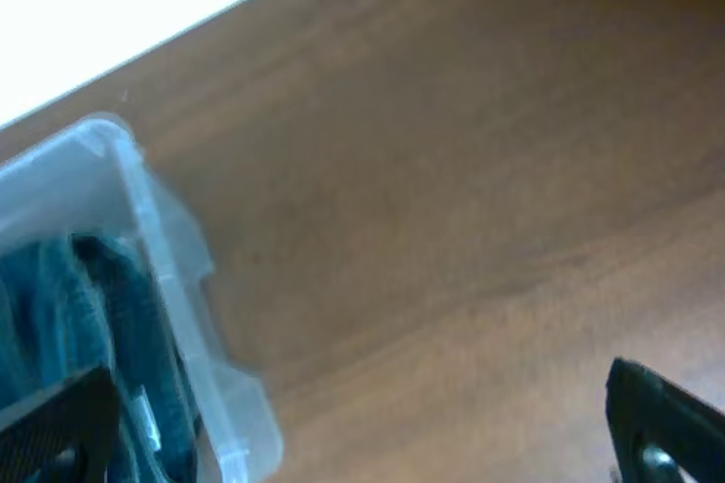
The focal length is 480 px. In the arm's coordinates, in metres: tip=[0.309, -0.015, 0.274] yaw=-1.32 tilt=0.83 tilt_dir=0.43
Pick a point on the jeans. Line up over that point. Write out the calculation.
Jeans: pixel (46, 314)
Going straight down, the gripper lands at: (420, 406)
Gap right in the picture ≈ -0.224 m
Gap up in the picture ≈ 0.051 m
Picture right, in the arm's axes = (cos(yaw), sin(yaw)) = (cos(-1.32), sin(-1.32)) = (0.248, -0.969)
Picture up, in the arm's axes = (-sin(yaw), cos(yaw)) = (0.969, 0.248)
Move = gap right × picture right + gap up × picture up = -0.224 × (0.248, -0.969) + 0.051 × (0.969, 0.248) = (-0.006, 0.230) m
New position = tip + move = (0.309, -0.015) + (-0.006, 0.230) = (0.303, 0.215) m
Length of the move = √((-0.006)² + 0.230²) = 0.230 m
Lined up to begin with (within 0.02 m)? 0.230 ≥ 0.02, so no
